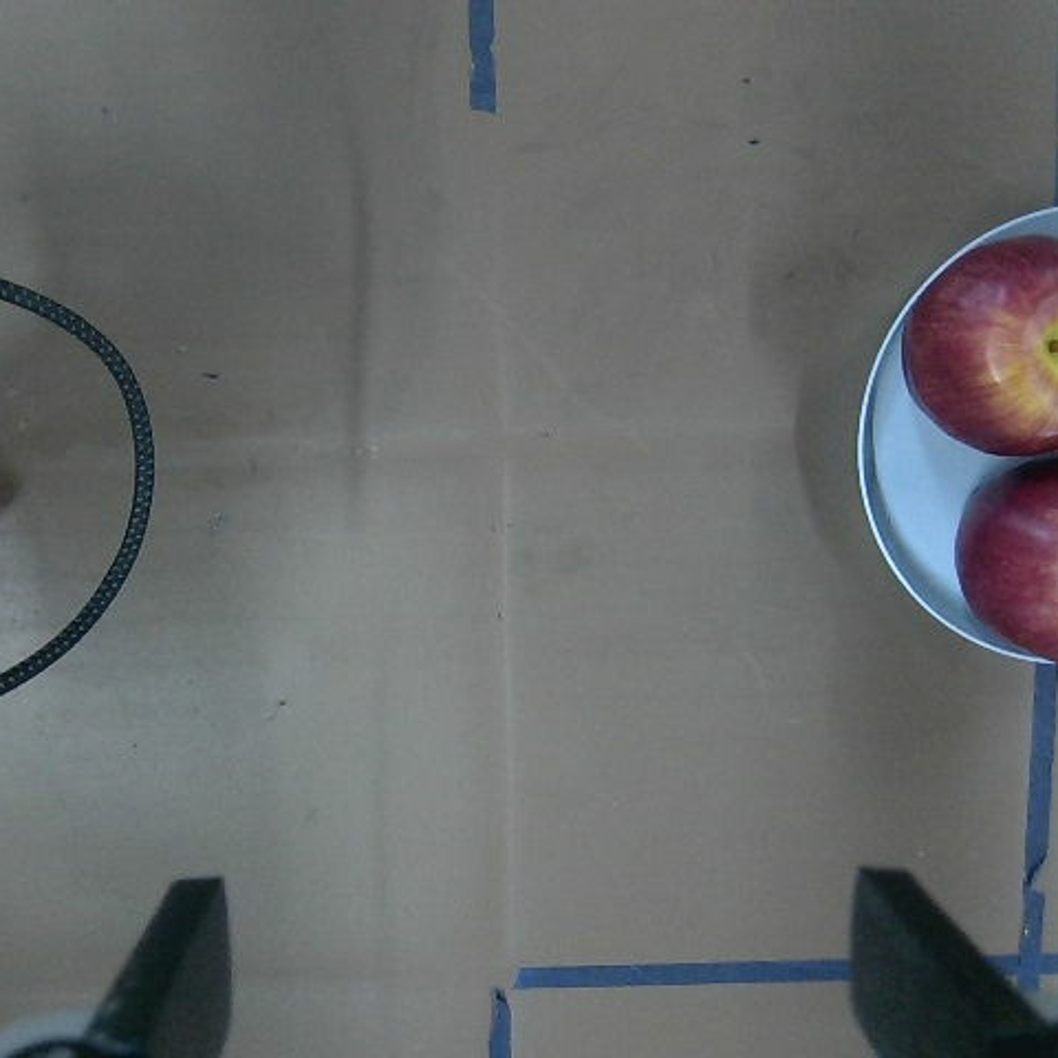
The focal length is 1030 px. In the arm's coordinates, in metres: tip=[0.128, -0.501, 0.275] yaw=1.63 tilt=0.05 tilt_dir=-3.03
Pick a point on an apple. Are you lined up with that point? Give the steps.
Apple: pixel (1030, 331)
Where the gripper would land: (491, 628)
Gap right in the image ~ 0.183 m
Gap up in the image ~ 0.109 m
Image right, in the arm's axes = (cos(yaw), sin(yaw)) = (cos(1.63), sin(1.63)) = (-0.059, 0.998)
Image up, in the arm's axes = (-sin(yaw), cos(yaw)) = (-0.998, -0.059)
Move = gap right * image right + gap up * image up = 0.183 * (-0.059, 0.998) + 0.109 * (-0.998, -0.059) = (-0.120, 0.176) m
New position = tip + move = (0.128, -0.501) + (-0.120, 0.176) = (0.008, -0.325) m
Length of the move = sqrt((-0.120)**2 + 0.176**2) = 0.213 m
Lined up (within 0.02 m)? 0.213 >= 0.02, so no
